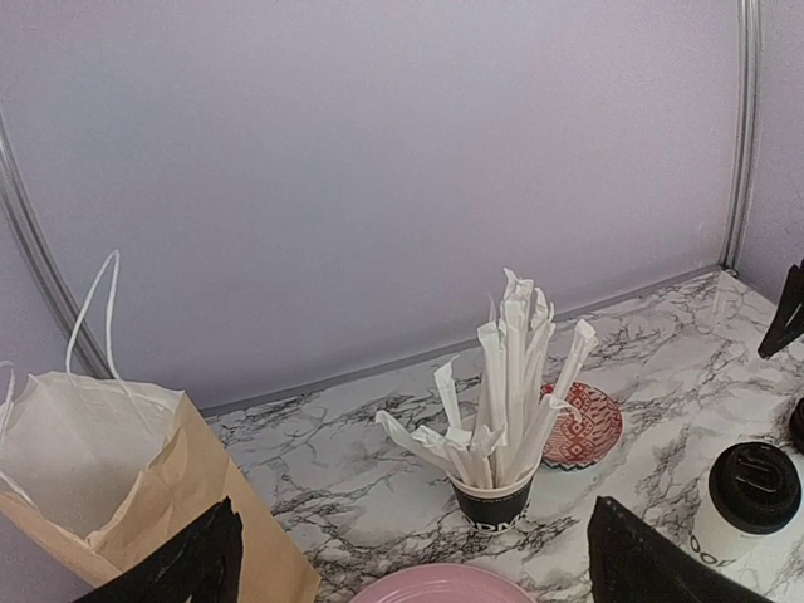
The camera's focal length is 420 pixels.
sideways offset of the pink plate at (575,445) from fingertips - right: 0.188 m
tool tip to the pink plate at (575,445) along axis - 0.278 m
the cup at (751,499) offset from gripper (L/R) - right: 0.263 m
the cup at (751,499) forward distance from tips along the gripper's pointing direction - 0.088 m
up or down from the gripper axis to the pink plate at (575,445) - down
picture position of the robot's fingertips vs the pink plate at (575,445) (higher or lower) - lower
